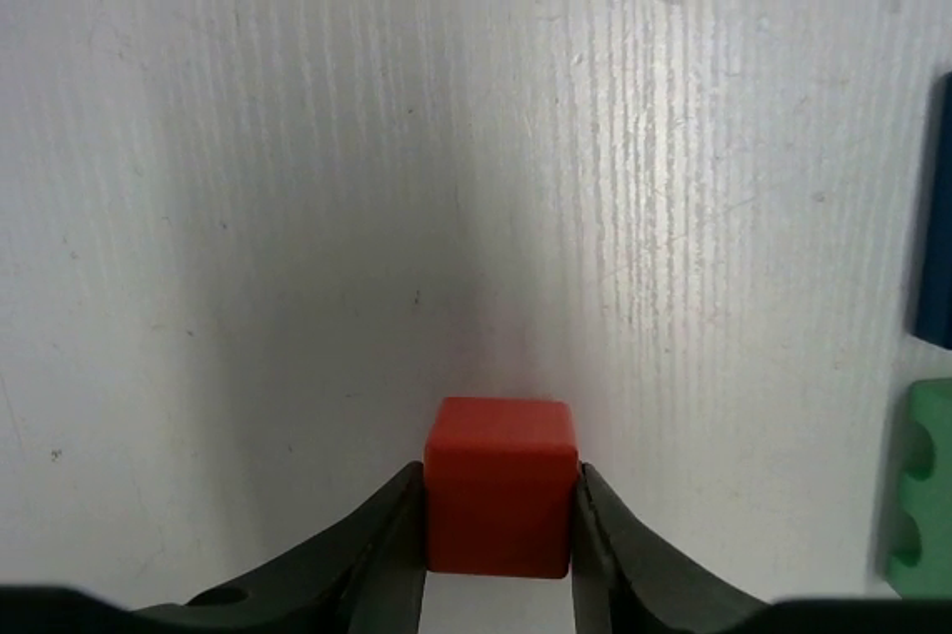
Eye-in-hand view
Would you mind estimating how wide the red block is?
29mm
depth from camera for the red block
130mm
